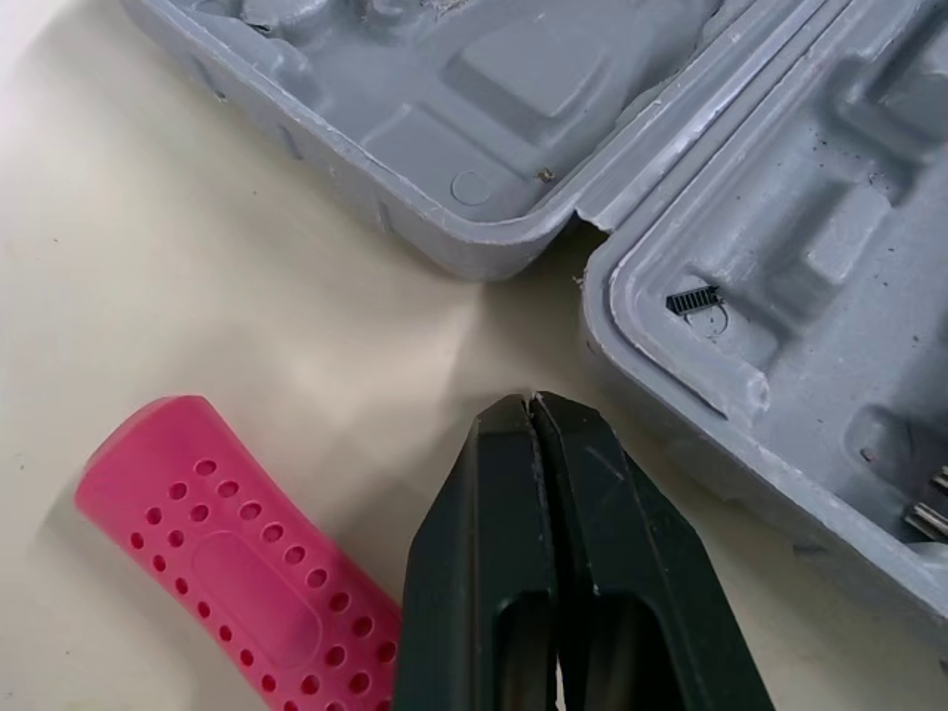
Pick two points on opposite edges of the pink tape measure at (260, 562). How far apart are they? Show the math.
Physical size ≈ 2.1 cm
Opposite edges: (198, 622), (305, 519)
Apparent size = √((305 - 198)² + (622 - 519)²) = 149 px
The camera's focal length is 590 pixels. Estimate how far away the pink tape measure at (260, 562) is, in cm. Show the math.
Distance from the camera = focal length × physical size / apparent size = 590 × 2.1 / 149 = 8.3 cm
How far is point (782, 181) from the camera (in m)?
0.110
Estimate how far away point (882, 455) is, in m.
0.097
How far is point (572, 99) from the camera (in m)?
0.123
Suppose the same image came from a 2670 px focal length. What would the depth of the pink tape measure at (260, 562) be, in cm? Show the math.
Distance from the camera = focal length × physical size / apparent size = 2670 × 2.1 / 149 = 37.6 cm
